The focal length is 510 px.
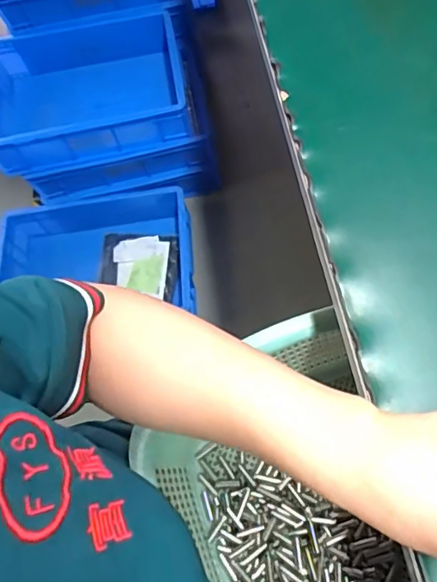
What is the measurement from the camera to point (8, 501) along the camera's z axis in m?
0.211

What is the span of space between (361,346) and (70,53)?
1109mm

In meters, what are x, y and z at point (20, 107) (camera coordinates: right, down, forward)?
(-0.410, -0.393, 1.099)

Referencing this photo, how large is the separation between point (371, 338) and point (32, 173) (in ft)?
3.123

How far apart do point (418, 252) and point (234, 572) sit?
269 mm

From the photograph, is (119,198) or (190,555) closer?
(190,555)

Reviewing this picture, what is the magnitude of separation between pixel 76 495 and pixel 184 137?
922mm

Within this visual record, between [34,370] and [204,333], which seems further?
[204,333]

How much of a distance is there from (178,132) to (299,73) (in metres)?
0.674

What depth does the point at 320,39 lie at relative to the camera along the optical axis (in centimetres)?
41.7

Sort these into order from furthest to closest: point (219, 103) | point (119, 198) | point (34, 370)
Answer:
point (219, 103), point (119, 198), point (34, 370)

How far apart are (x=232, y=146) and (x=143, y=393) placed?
1.095 m

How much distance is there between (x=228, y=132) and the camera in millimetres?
1325

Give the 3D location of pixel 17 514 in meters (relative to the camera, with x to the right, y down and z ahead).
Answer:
(-0.071, 0.079, 0.212)

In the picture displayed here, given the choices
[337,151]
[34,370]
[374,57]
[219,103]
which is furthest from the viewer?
[219,103]

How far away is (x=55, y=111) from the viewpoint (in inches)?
41.46

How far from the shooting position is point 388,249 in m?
0.334

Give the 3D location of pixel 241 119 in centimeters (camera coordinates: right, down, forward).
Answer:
(6.6, -48.0, 137.1)

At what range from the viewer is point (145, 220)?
48.18 inches

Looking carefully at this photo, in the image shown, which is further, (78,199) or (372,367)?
(78,199)

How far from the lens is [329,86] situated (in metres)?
0.397

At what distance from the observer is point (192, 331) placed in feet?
1.027

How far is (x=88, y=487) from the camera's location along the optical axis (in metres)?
0.233
